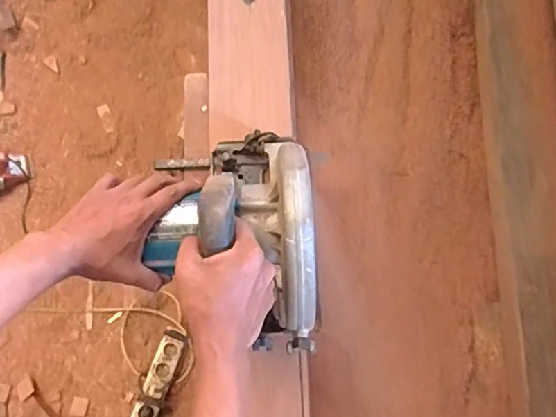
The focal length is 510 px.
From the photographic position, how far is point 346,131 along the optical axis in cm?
75.7

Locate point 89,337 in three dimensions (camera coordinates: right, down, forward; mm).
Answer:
(-520, 357, 1401)

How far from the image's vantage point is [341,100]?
0.769 metres

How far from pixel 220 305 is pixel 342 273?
0.307 meters

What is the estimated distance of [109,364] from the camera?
1401mm

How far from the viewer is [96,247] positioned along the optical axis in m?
0.499

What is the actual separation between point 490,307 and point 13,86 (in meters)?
1.617

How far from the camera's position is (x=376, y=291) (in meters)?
0.699

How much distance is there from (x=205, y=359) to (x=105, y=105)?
4.553ft

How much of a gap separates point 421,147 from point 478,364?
32.8cm

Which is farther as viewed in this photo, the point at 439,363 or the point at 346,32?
the point at 346,32

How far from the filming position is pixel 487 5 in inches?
33.12

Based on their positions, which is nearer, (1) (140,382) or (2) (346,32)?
(2) (346,32)

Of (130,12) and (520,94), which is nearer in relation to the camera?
(520,94)

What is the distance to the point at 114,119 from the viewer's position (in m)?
1.623

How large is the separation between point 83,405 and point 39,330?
239 millimetres

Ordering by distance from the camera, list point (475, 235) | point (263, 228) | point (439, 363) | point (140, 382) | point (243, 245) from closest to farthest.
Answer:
point (243, 245)
point (263, 228)
point (439, 363)
point (475, 235)
point (140, 382)

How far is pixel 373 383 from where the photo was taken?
662mm

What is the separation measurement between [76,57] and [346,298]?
1391mm

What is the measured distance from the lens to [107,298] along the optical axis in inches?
56.54

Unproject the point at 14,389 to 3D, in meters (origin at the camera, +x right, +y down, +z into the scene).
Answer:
(-0.717, 0.494, 1.382)

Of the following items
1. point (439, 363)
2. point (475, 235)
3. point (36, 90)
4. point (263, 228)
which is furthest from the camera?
point (36, 90)

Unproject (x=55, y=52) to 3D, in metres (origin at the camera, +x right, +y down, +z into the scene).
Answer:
(-0.738, -0.515, 1.677)
